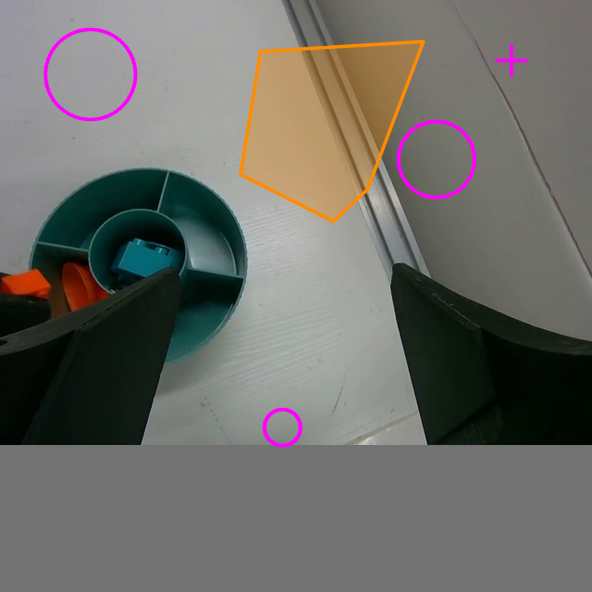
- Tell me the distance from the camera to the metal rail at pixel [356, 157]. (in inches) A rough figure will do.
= 18
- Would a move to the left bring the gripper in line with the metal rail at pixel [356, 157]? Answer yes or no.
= No.
